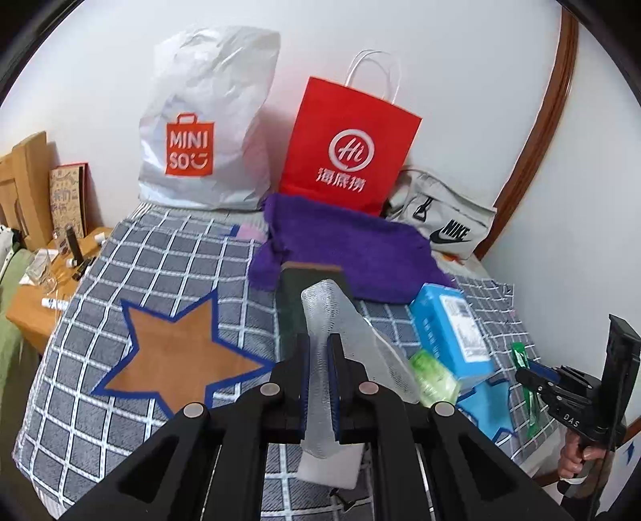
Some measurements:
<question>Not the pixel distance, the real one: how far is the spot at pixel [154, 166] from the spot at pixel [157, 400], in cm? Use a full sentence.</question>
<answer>The Euclidean distance from the spot at pixel [154, 166] to the spot at pixel [157, 400] measures 35.1 cm.</answer>
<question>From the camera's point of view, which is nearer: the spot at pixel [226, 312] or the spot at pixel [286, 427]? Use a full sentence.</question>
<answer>The spot at pixel [226, 312] and the spot at pixel [286, 427] differ in depth, and the closer of them is the spot at pixel [286, 427].</answer>
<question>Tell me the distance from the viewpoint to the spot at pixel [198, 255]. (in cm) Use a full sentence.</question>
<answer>The depth at the spot at pixel [198, 255] is 32.7 cm.</answer>
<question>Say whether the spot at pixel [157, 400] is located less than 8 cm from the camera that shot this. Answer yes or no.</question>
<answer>No.</answer>
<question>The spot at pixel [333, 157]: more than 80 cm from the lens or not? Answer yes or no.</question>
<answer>No.</answer>
